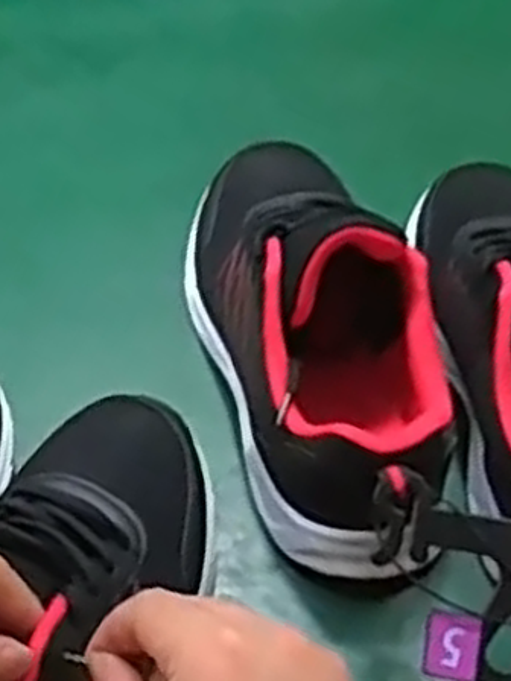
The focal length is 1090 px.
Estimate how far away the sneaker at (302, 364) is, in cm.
51.7
